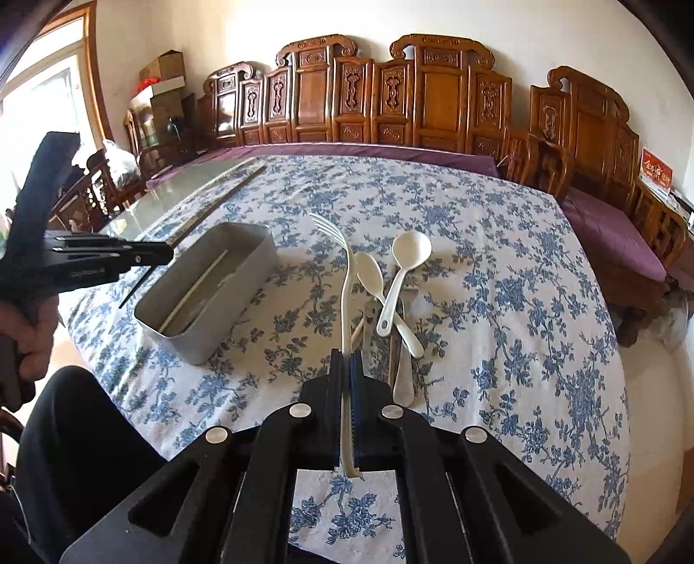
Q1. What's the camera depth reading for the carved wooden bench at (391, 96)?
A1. 42.1 inches

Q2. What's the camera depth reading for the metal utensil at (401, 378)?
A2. 9.6 inches

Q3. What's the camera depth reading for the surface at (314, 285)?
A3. 13.7 inches

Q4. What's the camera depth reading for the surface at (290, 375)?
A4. 10.2 inches

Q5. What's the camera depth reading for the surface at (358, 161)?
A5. 26.9 inches

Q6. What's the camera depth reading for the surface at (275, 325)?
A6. 12.0 inches

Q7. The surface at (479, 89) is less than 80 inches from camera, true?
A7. yep

